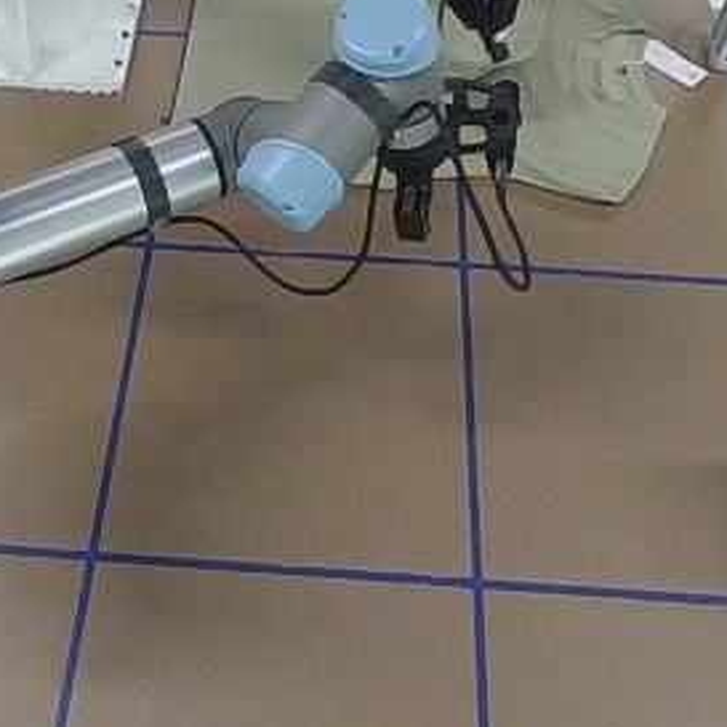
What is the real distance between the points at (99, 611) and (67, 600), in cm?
3.6
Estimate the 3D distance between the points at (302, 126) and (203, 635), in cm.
53.2
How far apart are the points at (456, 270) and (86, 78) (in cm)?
59.6
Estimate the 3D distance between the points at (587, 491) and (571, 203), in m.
0.408
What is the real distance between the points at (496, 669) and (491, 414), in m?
0.278
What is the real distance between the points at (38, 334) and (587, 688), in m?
0.708
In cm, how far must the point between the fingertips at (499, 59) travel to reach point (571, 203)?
21.6
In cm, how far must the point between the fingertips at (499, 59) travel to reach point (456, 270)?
27.0
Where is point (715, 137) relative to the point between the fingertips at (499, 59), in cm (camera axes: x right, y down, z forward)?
32.7, 7.8, 12.8
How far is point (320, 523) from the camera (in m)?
1.042
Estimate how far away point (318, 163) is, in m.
0.733
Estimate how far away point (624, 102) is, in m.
1.392
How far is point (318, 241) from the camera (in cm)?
125.8
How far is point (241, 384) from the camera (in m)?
1.135
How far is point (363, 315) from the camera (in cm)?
119.2
